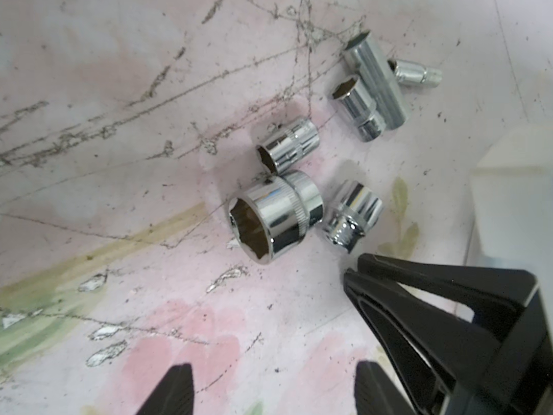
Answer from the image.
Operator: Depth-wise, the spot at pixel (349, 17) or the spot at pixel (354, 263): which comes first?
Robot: the spot at pixel (349, 17)
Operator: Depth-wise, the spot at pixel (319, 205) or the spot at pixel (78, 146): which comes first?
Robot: the spot at pixel (78, 146)
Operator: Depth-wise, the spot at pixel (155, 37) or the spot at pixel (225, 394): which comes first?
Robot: the spot at pixel (155, 37)
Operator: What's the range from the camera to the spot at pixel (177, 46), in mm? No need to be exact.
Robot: 135 mm
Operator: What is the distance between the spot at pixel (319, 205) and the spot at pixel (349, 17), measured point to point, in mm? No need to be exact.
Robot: 93 mm
